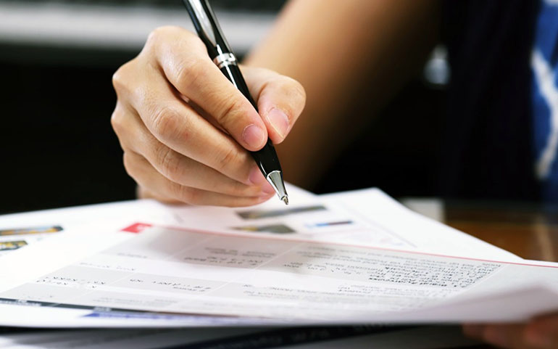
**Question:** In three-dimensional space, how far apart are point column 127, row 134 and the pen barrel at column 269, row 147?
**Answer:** 9.1 cm

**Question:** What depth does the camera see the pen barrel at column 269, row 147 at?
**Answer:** 44.9 cm

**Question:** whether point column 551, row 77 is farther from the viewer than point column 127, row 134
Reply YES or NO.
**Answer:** YES

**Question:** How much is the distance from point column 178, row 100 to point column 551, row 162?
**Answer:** 31.7 cm

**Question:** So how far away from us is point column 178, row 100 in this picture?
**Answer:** 45.8 cm

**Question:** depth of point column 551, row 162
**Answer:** 65.4 cm

